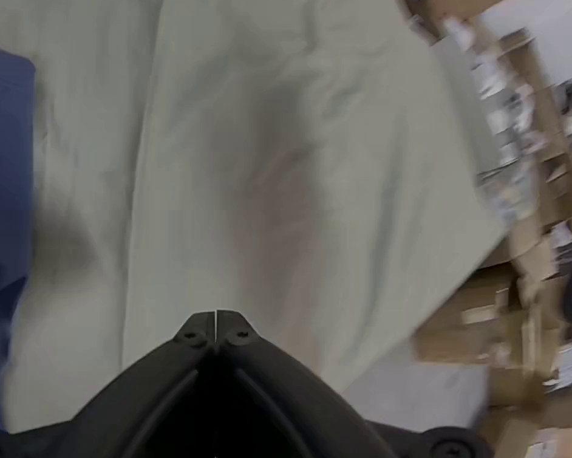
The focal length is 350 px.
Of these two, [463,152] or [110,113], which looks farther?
[463,152]

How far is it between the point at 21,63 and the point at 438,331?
122.4 centimetres

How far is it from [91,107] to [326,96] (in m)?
0.243

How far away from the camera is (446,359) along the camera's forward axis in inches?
42.00

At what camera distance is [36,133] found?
13.4 centimetres

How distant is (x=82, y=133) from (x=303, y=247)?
0.178 meters

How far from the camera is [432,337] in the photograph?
1.087 metres

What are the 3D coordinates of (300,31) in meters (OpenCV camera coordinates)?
(0.023, -0.203, 0.322)

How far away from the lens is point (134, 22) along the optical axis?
17.5 centimetres

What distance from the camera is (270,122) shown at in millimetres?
259

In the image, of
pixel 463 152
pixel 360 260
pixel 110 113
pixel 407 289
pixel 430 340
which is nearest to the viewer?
pixel 110 113

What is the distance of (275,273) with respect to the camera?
24.4 centimetres

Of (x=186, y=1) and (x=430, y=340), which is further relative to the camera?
(x=430, y=340)

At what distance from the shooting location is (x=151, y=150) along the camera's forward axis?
0.585 ft

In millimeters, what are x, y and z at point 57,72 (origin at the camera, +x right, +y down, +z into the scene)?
(-117, -80, 139)

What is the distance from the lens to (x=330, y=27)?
14.80 inches

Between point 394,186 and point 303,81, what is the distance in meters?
0.186

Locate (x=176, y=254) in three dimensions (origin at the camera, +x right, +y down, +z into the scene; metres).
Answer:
(-0.060, 0.015, 0.185)

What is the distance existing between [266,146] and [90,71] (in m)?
0.137

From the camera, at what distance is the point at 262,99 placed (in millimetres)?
257

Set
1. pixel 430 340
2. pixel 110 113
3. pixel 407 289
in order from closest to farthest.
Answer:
pixel 110 113
pixel 407 289
pixel 430 340

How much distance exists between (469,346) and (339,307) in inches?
38.66

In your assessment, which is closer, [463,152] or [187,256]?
[187,256]
